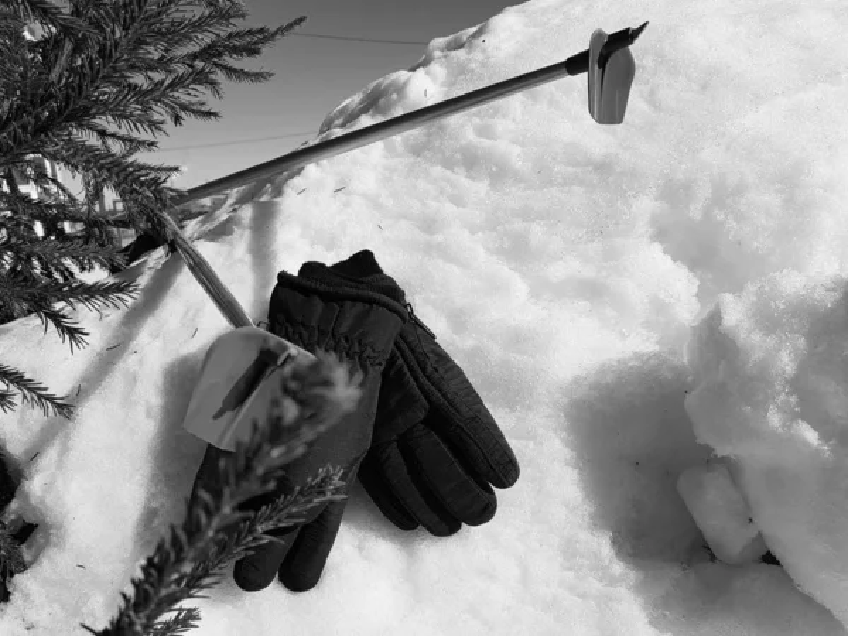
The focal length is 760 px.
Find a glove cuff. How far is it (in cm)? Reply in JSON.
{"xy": [339, 308], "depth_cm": 63.8}
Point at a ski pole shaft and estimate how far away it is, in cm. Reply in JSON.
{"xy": [413, 120], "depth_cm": 74.7}
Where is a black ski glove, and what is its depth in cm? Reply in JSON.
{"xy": [345, 445], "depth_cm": 58.0}
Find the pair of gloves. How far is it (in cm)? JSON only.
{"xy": [387, 423], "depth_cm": 61.0}
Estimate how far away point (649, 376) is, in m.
0.657
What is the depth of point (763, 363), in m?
0.559
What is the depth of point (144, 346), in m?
0.714
